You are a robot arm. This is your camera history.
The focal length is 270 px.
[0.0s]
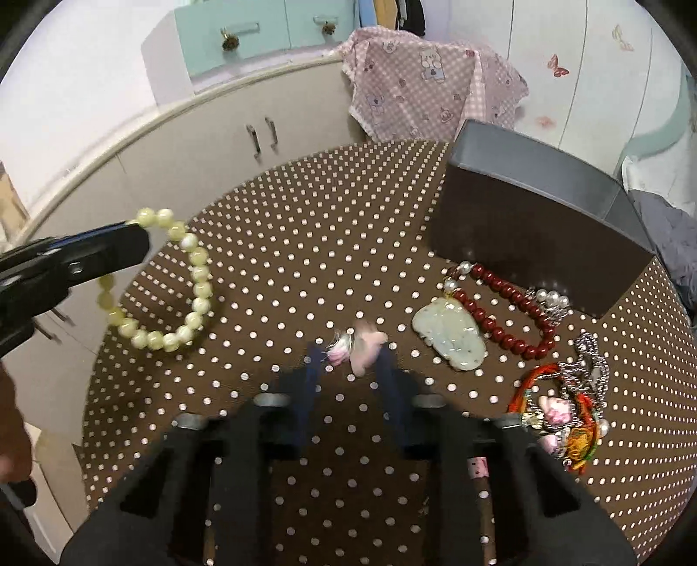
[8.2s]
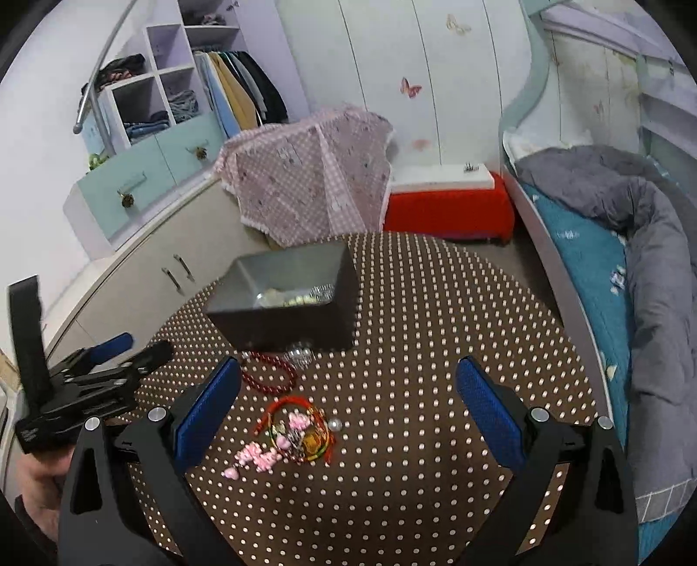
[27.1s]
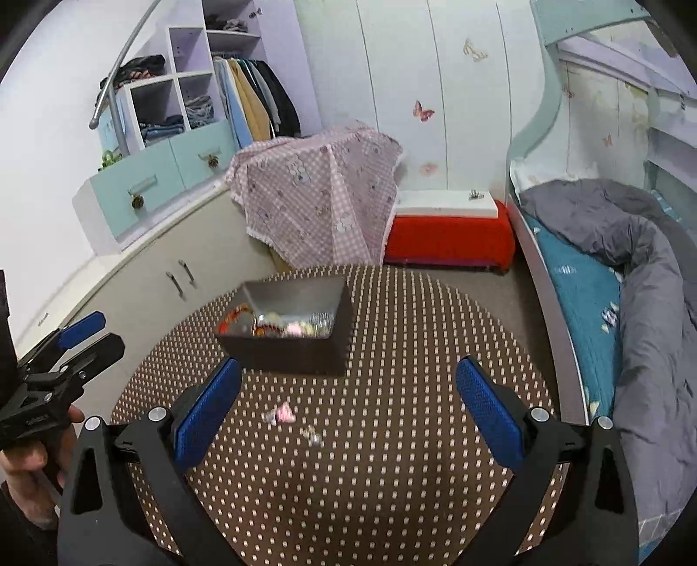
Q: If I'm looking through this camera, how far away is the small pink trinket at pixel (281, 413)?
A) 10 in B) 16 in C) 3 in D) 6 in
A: A) 10 in
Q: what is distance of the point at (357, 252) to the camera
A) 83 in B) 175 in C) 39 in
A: C) 39 in
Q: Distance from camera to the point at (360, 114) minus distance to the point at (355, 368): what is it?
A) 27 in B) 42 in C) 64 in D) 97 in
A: B) 42 in
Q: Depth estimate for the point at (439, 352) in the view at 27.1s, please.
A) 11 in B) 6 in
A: A) 11 in
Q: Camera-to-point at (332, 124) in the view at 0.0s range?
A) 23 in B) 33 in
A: B) 33 in
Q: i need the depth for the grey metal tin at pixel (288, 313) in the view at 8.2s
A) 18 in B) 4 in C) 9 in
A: C) 9 in
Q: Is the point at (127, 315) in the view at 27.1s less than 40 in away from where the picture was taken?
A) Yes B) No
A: A) Yes
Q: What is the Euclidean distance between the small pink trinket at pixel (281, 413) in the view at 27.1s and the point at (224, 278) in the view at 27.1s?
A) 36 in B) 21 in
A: A) 36 in
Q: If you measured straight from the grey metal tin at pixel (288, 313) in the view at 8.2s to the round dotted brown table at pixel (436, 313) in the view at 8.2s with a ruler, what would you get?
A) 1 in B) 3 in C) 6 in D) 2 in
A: C) 6 in
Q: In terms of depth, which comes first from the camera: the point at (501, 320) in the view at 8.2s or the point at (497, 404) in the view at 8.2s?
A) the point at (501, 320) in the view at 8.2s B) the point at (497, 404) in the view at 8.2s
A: B) the point at (497, 404) in the view at 8.2s
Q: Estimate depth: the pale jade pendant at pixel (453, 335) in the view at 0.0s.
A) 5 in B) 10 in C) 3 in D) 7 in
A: A) 5 in
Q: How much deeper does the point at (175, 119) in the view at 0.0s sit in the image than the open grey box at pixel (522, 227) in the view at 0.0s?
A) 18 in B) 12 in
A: B) 12 in
